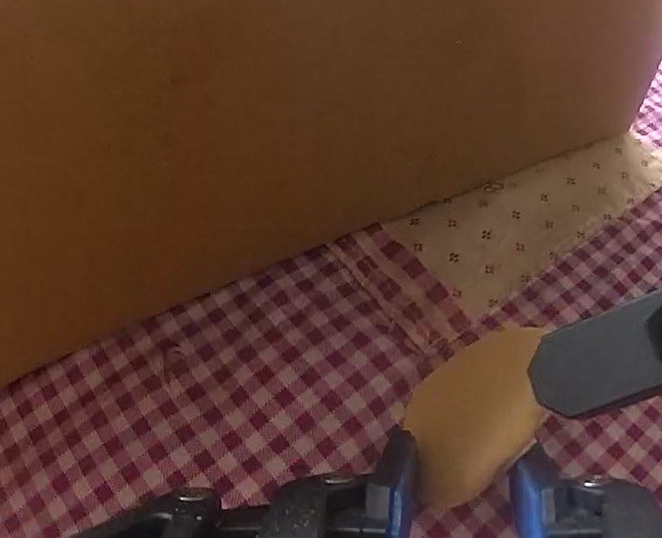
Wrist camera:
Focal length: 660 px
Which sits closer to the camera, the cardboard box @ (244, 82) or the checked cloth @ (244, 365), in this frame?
the cardboard box
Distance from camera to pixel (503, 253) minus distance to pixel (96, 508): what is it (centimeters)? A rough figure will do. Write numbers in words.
five centimetres
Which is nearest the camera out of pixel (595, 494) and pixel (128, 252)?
pixel (595, 494)
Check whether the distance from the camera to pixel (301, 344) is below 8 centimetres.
no
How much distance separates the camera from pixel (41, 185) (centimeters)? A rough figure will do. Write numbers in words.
fourteen centimetres
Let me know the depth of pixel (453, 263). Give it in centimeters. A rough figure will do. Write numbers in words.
twenty-one centimetres
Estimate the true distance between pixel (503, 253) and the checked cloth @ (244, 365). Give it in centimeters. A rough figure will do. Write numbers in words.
nine centimetres
